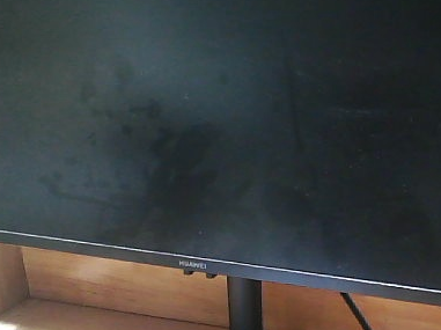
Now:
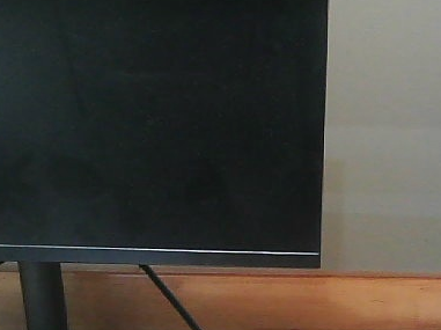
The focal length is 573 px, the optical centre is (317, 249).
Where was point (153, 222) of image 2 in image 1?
[354, 253]
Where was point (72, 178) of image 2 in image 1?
[284, 206]
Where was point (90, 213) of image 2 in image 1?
[297, 239]
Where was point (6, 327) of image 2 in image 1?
[210, 315]
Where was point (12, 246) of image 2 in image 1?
[226, 262]
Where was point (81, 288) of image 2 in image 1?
[275, 289]
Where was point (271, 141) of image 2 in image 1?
out of view
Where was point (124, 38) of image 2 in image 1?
[345, 75]
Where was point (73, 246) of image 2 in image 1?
[279, 268]
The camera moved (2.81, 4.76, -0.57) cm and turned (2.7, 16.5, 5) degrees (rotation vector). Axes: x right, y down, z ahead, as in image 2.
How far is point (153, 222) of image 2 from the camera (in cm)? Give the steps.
Same point in image 1: (354, 253)
Lens distortion: small
Without the rotation = (354, 253) rotated by (-2.7, -16.5, -5) degrees = (188, 285)
Parallax in y = 285 - 222 = 63 px
Pixels from centre = 285 - 249 = 36 px
Depth = (focal length × move down - pixels from centre × move ahead) / parallax = (573 × 4.76 - 36 × (-0.57)) / 63 = (2727.48 - (-20.52)) / 63 = 2748 / 63 = 43.6 cm
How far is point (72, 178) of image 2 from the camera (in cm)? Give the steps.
Same point in image 1: (284, 206)
Lens distortion: small
Without the rotation = (284, 206) rotated by (-2.7, -16.5, -5) degrees = (108, 242)
Parallax in y = 242 - 178 = 64 px
Pixels from centre = 242 - 249 = -7 px
Depth = (focal length × move down - pixels from centre × move ahead) / parallax = (573 × 4.76 - (-7) × (-0.57)) / 64 = (2727.48 - 3.99) / 64 = 2723.49 / 64 = 42.6 cm
